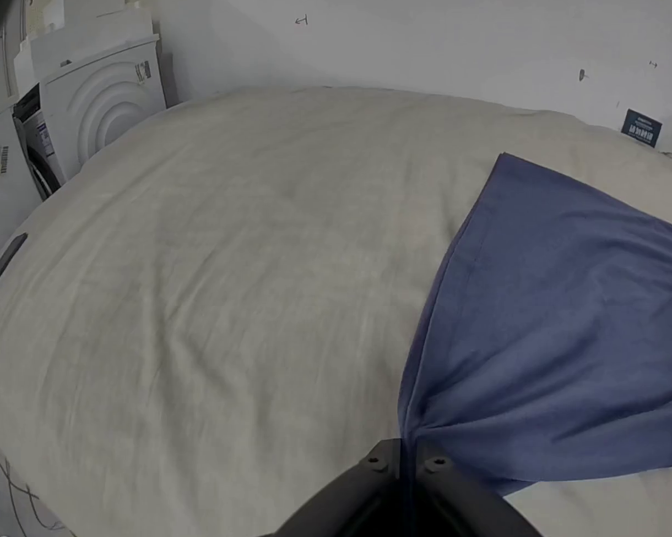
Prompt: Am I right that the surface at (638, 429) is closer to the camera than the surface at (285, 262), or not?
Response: yes

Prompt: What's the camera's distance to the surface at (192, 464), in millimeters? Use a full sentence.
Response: From the lens, the surface at (192, 464) is about 158 millimeters away.

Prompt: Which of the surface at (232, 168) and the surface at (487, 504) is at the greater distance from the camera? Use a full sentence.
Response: Of the surface at (232, 168) and the surface at (487, 504), the one sitting further away is the surface at (232, 168).

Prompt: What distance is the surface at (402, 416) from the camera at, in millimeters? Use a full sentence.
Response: From the viewpoint of this photo, the surface at (402, 416) is 162 millimeters away.

